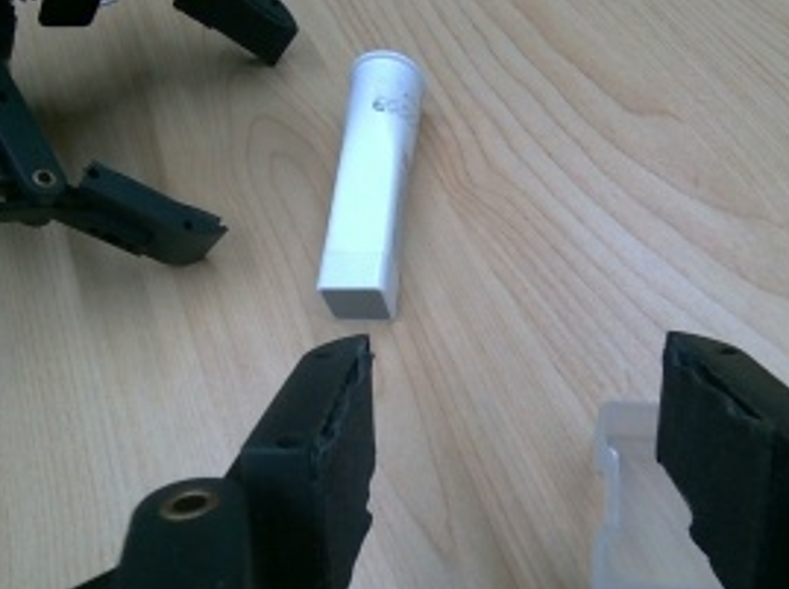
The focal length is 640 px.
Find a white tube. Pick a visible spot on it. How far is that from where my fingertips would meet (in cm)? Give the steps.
Where the fingertips would meet: at (515, 385), depth ~ 11.2 cm
White tube: at (356, 285), depth ~ 16.8 cm
Forward = object depth - fingertip depth = 16.8 - 11.2 = 5.6 cm
Right of the fingertips ~ -3.7 cm
Down from the fingertips ~ -2.2 cm
Distance = sqrt(forward**2 + right**2 + down**2) = sqrt(5.6**2 + (-3.7)**2 + (-2.2)**2) = 7.1 cm
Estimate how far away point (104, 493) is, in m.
0.17
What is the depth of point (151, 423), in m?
0.18
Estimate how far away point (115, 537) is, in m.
0.16
